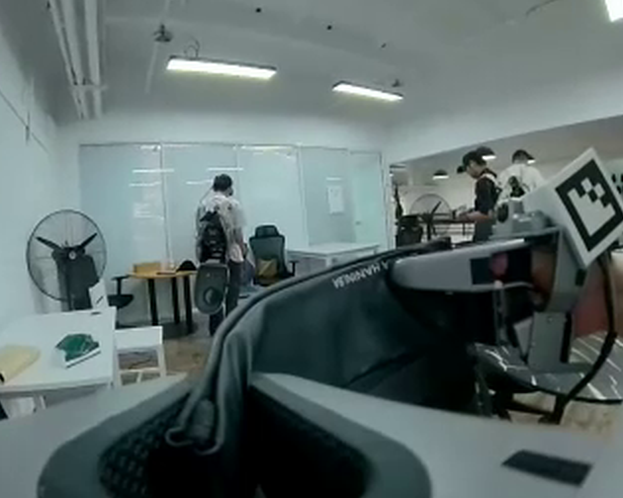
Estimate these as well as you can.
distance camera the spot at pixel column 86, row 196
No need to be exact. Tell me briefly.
The camera is 10 ft from the spot at pixel column 86, row 196.

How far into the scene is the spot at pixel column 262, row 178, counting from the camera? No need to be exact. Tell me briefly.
The camera is 14 ft from the spot at pixel column 262, row 178.

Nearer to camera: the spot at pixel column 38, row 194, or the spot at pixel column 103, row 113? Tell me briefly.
The spot at pixel column 38, row 194 sits closer.

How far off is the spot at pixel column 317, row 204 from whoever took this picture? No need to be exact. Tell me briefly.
Depth: 16 ft.

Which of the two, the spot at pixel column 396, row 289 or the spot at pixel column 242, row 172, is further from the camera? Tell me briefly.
The spot at pixel column 242, row 172, I'd say.

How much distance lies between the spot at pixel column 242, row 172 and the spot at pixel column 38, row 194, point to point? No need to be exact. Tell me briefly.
That's roughly 9 ft.

